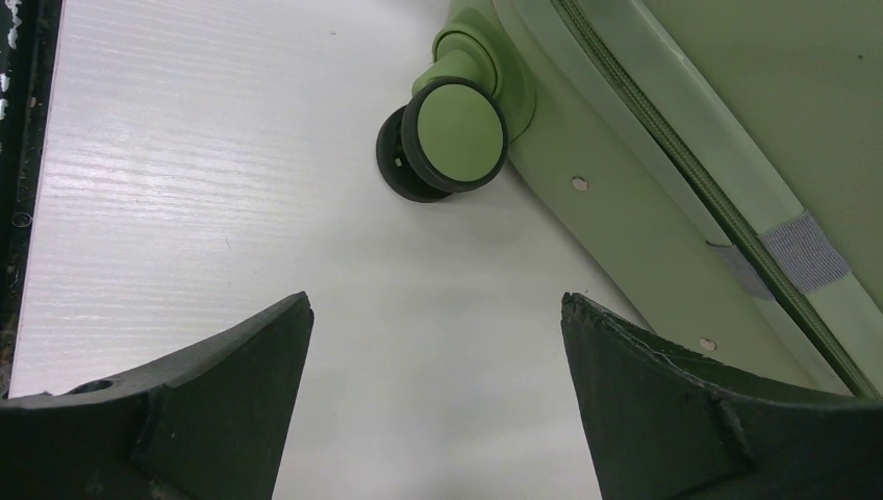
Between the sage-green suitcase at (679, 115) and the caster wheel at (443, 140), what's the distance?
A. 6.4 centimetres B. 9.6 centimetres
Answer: B
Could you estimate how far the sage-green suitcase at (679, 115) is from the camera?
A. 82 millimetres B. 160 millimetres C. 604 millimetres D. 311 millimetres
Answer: B
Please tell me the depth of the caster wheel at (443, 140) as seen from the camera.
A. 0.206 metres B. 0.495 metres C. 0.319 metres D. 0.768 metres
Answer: A
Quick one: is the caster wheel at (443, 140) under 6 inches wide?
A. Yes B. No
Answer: A
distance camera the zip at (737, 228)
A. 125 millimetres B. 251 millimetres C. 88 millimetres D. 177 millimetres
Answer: D
